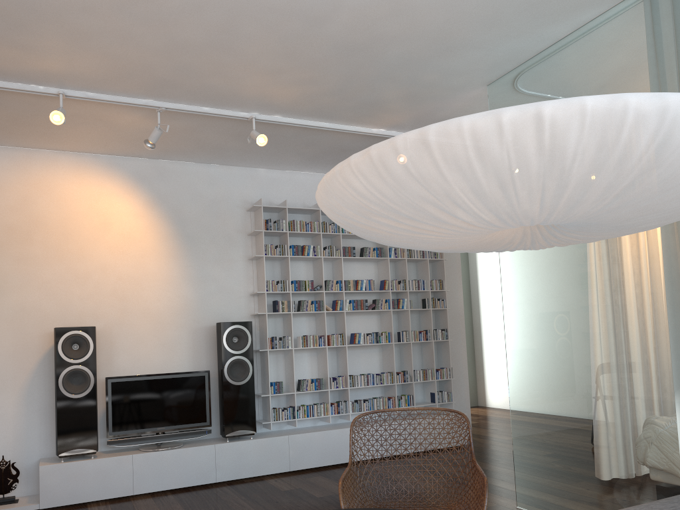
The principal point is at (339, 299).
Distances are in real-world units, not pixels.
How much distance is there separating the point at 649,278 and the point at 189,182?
12.6 feet

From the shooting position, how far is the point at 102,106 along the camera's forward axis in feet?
13.1

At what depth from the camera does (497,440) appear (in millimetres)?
6145

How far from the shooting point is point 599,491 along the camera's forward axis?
3183 mm

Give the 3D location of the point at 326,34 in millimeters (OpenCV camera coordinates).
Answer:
(-74, -1442, 3204)

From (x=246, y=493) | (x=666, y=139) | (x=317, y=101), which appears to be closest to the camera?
(x=666, y=139)

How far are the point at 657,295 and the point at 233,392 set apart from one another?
3.30m

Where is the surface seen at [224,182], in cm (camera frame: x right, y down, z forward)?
(-107, -107, 540)

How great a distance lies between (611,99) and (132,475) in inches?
169

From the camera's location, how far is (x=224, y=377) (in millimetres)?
4922

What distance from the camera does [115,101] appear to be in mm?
3833

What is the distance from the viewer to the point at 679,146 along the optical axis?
1.39 meters

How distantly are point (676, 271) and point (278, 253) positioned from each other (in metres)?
3.37

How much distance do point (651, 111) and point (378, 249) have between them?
178 inches

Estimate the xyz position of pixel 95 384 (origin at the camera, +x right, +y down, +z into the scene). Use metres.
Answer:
(-1.86, 0.65, 4.49)

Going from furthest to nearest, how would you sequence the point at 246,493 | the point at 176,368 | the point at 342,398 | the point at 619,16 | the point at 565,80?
1. the point at 342,398
2. the point at 176,368
3. the point at 246,493
4. the point at 565,80
5. the point at 619,16

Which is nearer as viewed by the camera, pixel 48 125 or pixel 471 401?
pixel 48 125

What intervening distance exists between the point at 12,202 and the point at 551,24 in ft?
13.4

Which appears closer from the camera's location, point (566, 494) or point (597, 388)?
point (597, 388)

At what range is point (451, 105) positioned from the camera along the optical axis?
4271 mm

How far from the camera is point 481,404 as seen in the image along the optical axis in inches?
359

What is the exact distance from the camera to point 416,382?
6114 mm

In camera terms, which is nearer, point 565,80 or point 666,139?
point 666,139
